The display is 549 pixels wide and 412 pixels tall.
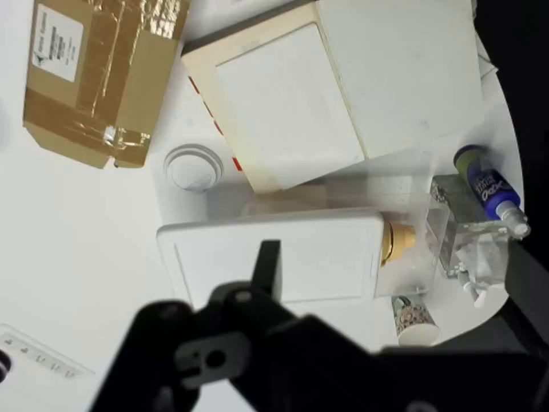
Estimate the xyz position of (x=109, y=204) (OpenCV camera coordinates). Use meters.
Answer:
(-0.273, -0.002, 0.729)

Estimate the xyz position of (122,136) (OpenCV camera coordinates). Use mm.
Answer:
(-205, -95, 596)

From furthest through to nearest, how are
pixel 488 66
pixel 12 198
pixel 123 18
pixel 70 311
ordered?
1. pixel 70 311
2. pixel 12 198
3. pixel 488 66
4. pixel 123 18

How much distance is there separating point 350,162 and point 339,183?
8.4cm

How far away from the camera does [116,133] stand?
0.593 metres

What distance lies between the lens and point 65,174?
692mm

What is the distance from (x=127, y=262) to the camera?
80.7 cm

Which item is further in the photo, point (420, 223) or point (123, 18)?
point (420, 223)

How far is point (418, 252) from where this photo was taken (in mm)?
792

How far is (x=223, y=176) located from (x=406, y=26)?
0.355m

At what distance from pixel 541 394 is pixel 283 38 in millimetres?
536

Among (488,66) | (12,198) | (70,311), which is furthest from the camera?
(70,311)

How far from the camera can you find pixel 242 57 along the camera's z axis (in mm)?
557

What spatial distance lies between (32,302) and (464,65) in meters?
0.877

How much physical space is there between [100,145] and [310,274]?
361mm

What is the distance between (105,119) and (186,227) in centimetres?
17.8

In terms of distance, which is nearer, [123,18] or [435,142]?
[123,18]

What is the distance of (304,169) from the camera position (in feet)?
2.154

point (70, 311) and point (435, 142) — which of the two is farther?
point (70, 311)

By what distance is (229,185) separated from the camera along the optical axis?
70.8cm

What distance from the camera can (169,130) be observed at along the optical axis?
65.1cm

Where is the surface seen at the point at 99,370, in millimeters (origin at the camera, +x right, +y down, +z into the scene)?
(-397, 376, 1001)

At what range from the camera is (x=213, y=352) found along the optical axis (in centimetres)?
11.5
